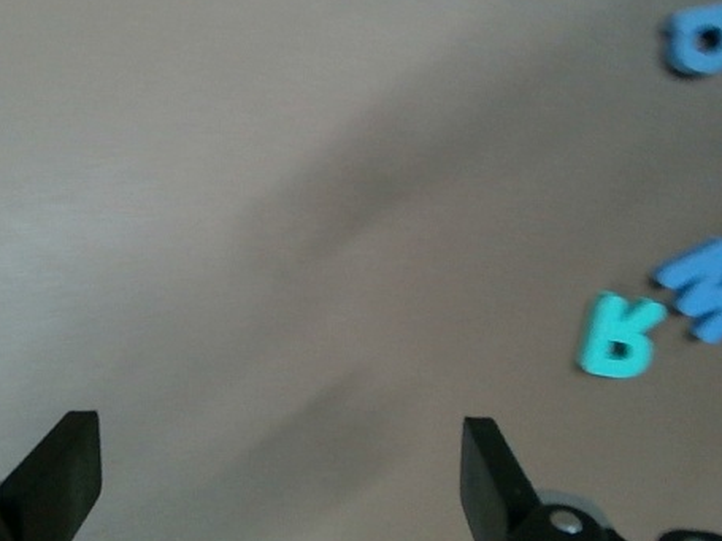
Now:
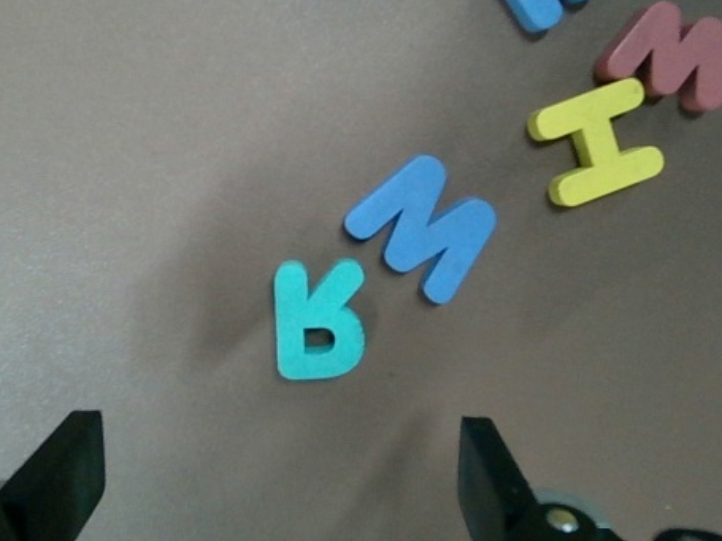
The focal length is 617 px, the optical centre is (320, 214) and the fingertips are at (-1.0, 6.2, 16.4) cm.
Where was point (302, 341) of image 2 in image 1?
[605, 349]
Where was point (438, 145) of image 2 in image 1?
out of view
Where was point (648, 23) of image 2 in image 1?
out of view
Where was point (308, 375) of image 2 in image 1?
[604, 372]
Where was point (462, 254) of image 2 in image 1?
out of view
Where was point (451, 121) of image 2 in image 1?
out of view
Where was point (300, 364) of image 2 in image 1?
[600, 364]
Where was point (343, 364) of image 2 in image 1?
[632, 370]
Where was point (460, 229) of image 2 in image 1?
out of view
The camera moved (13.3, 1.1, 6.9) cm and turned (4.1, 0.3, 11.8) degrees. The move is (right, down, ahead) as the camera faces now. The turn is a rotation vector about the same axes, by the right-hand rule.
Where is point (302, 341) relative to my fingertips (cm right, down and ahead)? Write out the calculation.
Same point in image 1: (605, 349)
Lens distortion: small
With the camera's turn undone = (605, 349) rotated by (-4.1, -0.3, -11.8) degrees = (632, 333)
Parallax in x = 632 − 302 = 330 px
Pixels from centre = 632 − 320 = 312 px
Depth = (focal length × move right − pixels from centre × move ahead) / parallax = (617 × 13.3 − 312 × 6.9) / 330 = (8206.1 − 2152.8) / 330 = 6053.3 / 330 = 18.3 cm
Right of the camera = (x − centre x) × depth / focal length = (302 − 320) × 18.3 / 617 = -0.5 cm
Down from the camera = (y − centre y) × depth / focal length = (341 − 214) × 18.3 / 617 = 3.8 cm
From the fingertips = (right, down, depth) − fingertips = (-0.5, 3.8, 18.3) − (-1.0, 6.2, 16.4) = (0.5, -2.4, 1.9) cm
Between the fingers? no
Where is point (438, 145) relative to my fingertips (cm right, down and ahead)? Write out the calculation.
Same point in image 1: out of view, so can't triangulate
Estimated depth ≈ 17.9 cm
Right of the camera = (x − centre x) × depth / focal length = (438 − 320) × 17.9 / 617 = 3.4 cm
Down from the camera = (y − centre y) × depth / focal length = (145 − 214) × 17.9 / 617 = -2.0 cm
From the fingertips = (right, down, depth) − fingertips = (3.4, -2.0, 17.9) − (-1.0, 6.2, 16.4) = (4.4, -8.2, 1.5) cm
Between the fingers? no
